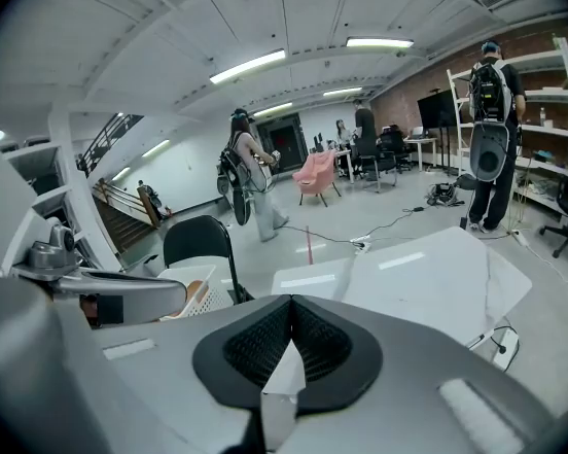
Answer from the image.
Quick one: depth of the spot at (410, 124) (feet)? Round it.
10 feet.
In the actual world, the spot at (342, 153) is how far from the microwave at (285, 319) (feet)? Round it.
I'd need a view that shows the microwave, and this one doesn't.
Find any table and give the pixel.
(427, 280)
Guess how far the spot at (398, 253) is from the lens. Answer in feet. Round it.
2 feet.
